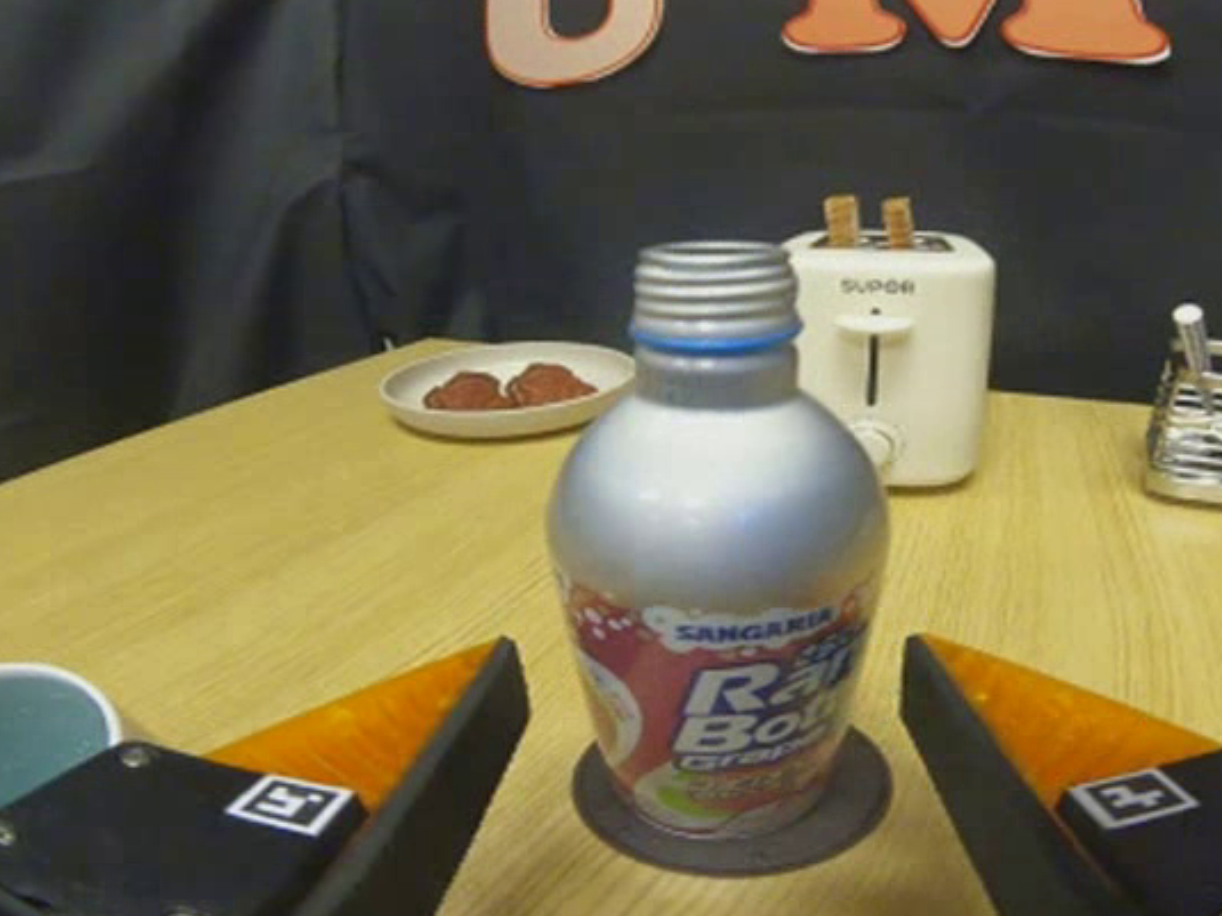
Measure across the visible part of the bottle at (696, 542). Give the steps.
Real size ≈ 6.5 cm
Edge pixels: (549, 542), (887, 542)
Size in the image = 887 - 549 = 338 px
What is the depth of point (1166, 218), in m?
0.583
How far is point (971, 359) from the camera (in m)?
0.415
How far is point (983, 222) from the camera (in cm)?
67.0
